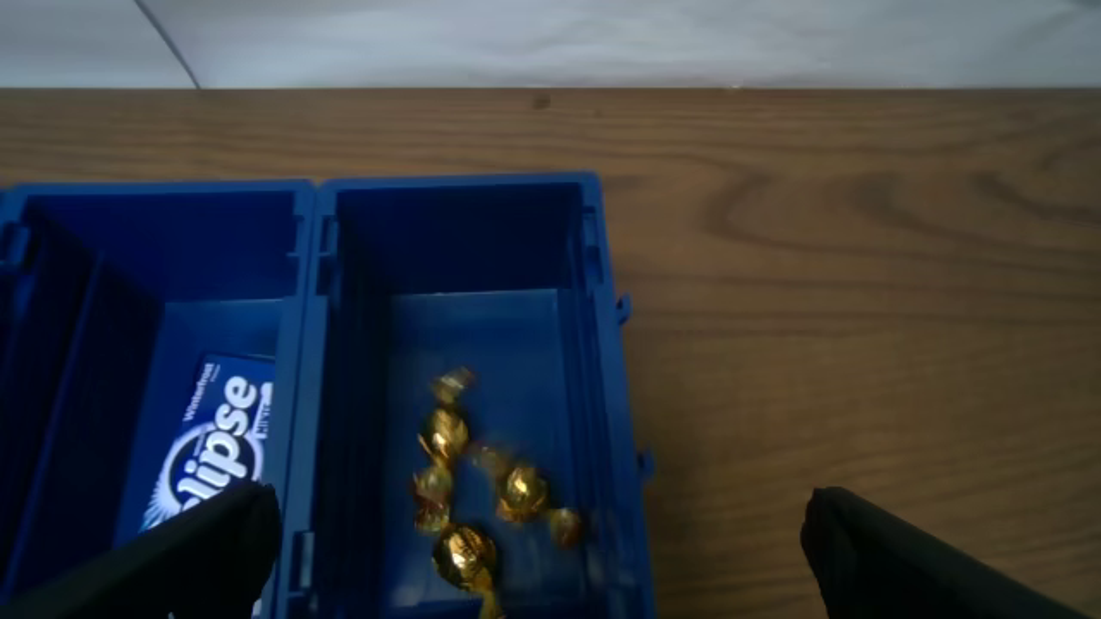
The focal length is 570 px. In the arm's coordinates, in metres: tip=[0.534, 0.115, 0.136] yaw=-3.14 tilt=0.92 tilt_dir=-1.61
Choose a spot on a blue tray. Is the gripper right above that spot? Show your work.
Blue tray: pixel (461, 195)
Where the gripper would land: (527, 532)
Gap right in the picture ≈ -0.030 m
Gap up in the picture ≈ 0.109 m
Picture right, in the arm's axes = (cos(yaw), sin(yaw)) = (cos(-3.14), sin(-3.14)) = (-1.000, -0.002)
Picture up, in the arm's axes = (-sin(yaw), cos(yaw)) = (0.002, -1.000)
Move = gap right · picture right + gap up · picture up = -0.030 · (-1.000, -0.002) + 0.109 · (0.002, -1.000) = (0.030, -0.109) m
New position = tip + move = (0.534, 0.115) + (0.030, -0.109) = (0.564, 0.006) m
Distance to move = √(0.030² + (-0.109)²) = 0.113 m
Lined up (within 0.02 m)? 0.113 ≥ 0.02, so no
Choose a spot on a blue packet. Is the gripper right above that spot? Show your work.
Blue packet: pixel (193, 461)
Where the gripper would land: (527, 532)
Gap right in the picture ≈ -0.111 m
Gap up in the picture ≈ 0.016 m
Picture right, in the arm's axes = (cos(yaw), sin(yaw)) = (cos(-3.14), sin(-3.14)) = (-1.000, -0.002)
Picture up, in the arm's axes = (-sin(yaw), cos(yaw)) = (0.002, -1.000)
Move = gap right · picture right + gap up · picture up = -0.111 · (-1.000, -0.002) + 0.016 · (0.002, -1.000) = (0.111, -0.016) m
New position = tip + move = (0.534, 0.115) + (0.111, -0.016) = (0.645, 0.099) m
Distance to move = √(0.111² + (-0.016)²) = 0.112 m
Lined up (within 0.02 m)? 0.112 ≥ 0.02, so no
